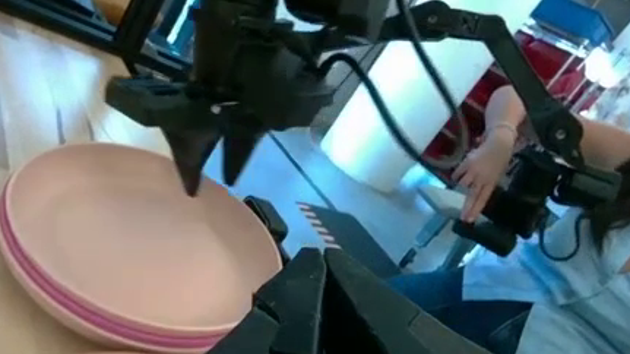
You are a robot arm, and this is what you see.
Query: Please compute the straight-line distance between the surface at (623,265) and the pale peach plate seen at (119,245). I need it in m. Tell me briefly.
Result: It's about 0.562 m.
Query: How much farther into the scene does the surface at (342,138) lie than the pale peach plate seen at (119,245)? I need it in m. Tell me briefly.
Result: Close to 2.816 m.
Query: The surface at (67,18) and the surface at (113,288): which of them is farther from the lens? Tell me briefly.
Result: That's the surface at (67,18).
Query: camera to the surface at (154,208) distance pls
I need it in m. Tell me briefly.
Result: Roughly 0.387 m from the viewpoint.
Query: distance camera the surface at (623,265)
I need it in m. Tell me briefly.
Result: Somewhere near 0.583 m.
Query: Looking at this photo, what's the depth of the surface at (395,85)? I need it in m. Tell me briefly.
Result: That's 2.857 m.
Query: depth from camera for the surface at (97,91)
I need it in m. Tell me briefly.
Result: It's 0.541 m away.
